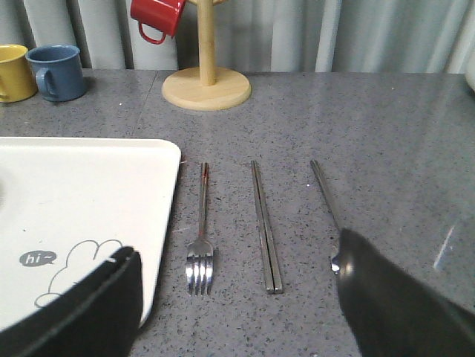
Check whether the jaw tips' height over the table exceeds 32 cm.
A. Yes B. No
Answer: B
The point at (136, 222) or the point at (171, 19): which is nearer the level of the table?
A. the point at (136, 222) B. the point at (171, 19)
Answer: A
